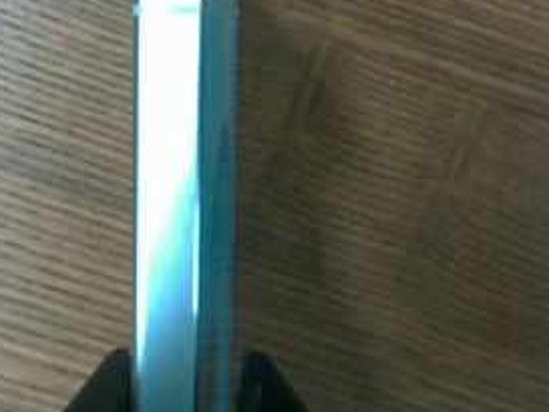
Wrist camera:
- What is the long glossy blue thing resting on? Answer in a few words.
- A brown wood-grain surface
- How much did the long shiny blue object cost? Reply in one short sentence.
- I can't tell its price from the photo.
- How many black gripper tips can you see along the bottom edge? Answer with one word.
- Two
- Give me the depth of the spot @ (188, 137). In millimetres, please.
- 71 mm
